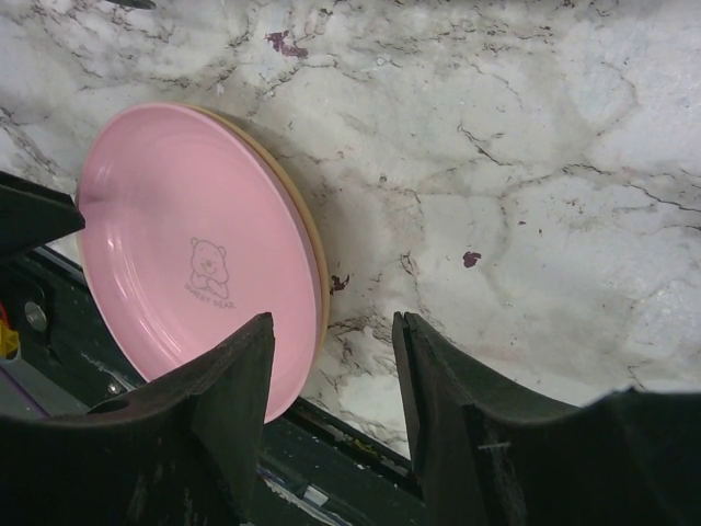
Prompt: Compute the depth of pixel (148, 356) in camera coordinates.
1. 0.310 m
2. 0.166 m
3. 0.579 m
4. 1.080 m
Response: 1. 0.310 m

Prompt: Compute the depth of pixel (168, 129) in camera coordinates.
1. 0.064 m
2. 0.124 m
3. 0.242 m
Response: 3. 0.242 m

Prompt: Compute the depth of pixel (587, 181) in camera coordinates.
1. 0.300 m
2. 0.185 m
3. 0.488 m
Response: 2. 0.185 m

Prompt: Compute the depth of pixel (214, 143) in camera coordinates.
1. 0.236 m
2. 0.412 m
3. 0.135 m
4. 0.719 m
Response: 1. 0.236 m

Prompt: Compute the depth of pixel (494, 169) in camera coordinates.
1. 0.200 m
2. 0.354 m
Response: 1. 0.200 m

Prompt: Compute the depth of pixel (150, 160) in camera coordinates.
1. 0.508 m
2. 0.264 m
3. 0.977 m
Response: 2. 0.264 m

